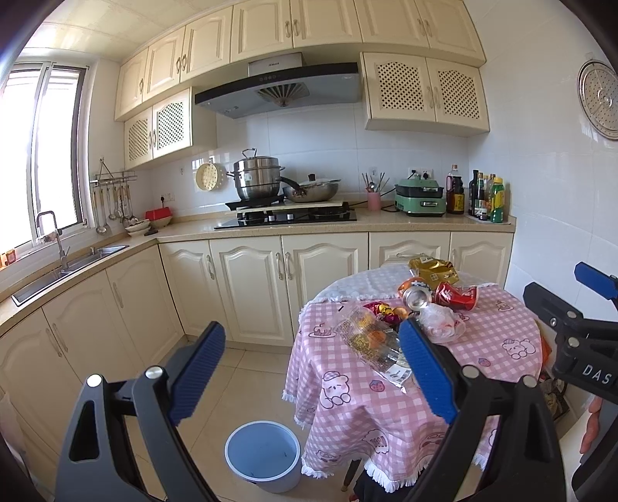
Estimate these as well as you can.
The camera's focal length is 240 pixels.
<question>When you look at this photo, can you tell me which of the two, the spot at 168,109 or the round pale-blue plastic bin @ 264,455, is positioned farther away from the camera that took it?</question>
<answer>the spot at 168,109</answer>
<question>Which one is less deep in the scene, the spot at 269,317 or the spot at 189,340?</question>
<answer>the spot at 269,317</answer>
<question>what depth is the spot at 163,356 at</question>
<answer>1.21 m</answer>
